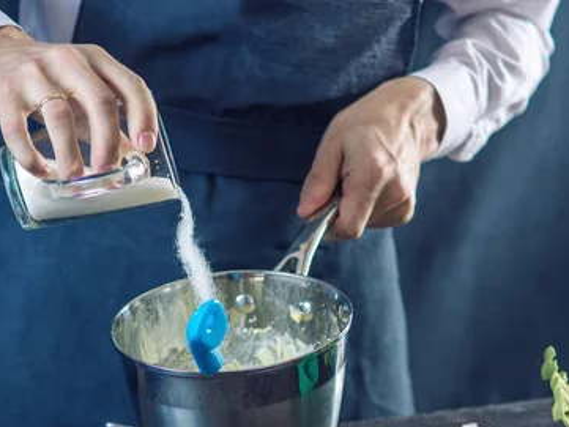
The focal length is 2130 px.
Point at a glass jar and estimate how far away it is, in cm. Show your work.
Position in the image: (90, 186)
Opposite edges: (8, 194), (174, 170)
Apparent span = sqrt((174 - 8)**2 + (194 - 170)**2) = 168 px
Actual span ~ 11.7 cm
Distance = focal length * actual span / apparent span = 2130 * 11.7 / 168 = 148.3 cm
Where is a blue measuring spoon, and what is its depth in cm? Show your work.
Position in the image: (207, 336)
Opposite edges: (205, 374), (208, 300)
Apparent span = sqrt((208 - 205)**2 + (374 - 300)**2) = 74 px
Actual span ~ 5.1 cm
Distance = focal length * actual span / apparent span = 2130 * 5.1 / 74 = 146.8 cm
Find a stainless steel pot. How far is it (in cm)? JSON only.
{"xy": [245, 396], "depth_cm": 142.8}
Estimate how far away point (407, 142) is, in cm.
172.1
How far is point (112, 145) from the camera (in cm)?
143.5
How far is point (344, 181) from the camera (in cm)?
166.7
